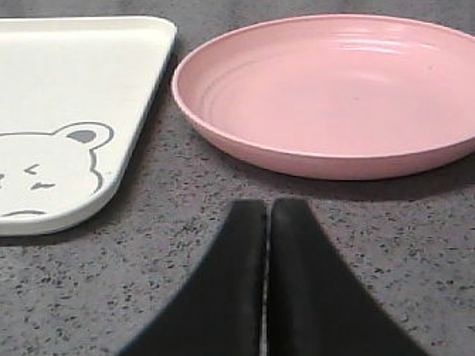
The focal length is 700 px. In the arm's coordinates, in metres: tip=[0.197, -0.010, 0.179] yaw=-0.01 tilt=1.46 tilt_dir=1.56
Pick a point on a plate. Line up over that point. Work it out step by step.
Plate: pixel (349, 91)
Spot straight below the gripper: below the image
Error right in the image ≈ 0.049 m
Error up in the image ≈ 0.290 m
Image right, in the arm's axes = (cos(yaw), sin(yaw)) = (cos(-0.01), sin(-0.01)) = (1.000, -0.010)
Image up, in the arm's axes = (-sin(yaw), cos(yaw)) = (0.010, 1.000)
Move = error right × image right + error up × image up = 0.049 × (1.000, -0.010) + 0.290 × (0.010, 1.000) = (0.052, 0.290) m
Target = tip + move = (0.197, -0.010) + (0.052, 0.290) = (0.249, 0.280) m
Length of the move = √(0.052² + 0.290²) = 0.295 m
Lined up to begin with (within 0.02 m)? 0.295 ≥ 0.02, so no
